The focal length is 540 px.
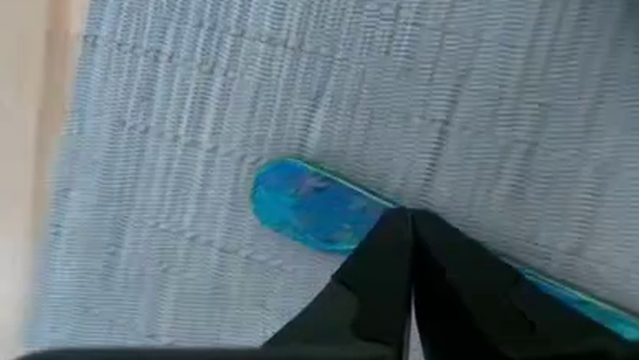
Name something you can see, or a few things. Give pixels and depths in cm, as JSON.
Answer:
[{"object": "blue utensil", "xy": [309, 203], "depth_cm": 13.0}]

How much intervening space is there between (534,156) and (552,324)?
0.07 m

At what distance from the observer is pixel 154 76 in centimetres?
14.7

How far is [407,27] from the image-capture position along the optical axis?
0.12m

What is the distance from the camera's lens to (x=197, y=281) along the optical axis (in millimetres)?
150

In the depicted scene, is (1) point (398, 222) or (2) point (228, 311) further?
(2) point (228, 311)

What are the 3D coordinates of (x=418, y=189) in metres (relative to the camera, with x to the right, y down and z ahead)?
(0.024, 0.002, 0.128)

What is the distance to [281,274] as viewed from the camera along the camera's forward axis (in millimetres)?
142

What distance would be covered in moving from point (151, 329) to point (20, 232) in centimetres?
5.0

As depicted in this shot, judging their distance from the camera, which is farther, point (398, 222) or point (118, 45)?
point (118, 45)

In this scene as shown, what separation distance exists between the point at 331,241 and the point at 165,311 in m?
0.06

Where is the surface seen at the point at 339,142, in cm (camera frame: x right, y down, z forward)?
(0.5, -0.9, 13.3)

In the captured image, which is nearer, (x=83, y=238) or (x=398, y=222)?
(x=398, y=222)

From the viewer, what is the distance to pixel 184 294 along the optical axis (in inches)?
5.97

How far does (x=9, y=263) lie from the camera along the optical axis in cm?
17.0

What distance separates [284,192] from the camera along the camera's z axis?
0.13 meters

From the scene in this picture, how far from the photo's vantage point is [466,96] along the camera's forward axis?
12.2 cm
